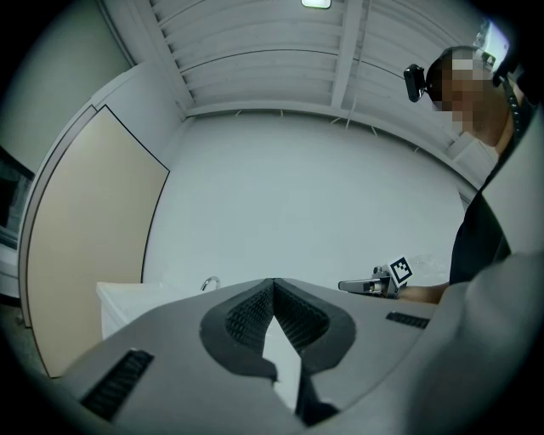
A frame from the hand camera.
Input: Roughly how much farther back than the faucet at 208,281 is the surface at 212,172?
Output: About 0.456 metres.
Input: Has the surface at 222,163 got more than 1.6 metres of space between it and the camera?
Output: No.
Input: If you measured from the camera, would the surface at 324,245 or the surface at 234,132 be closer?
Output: The surface at 324,245.
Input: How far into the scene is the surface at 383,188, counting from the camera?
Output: About 0.872 metres.
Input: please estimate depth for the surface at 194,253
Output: About 0.807 metres.
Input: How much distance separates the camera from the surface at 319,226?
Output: About 0.814 metres.
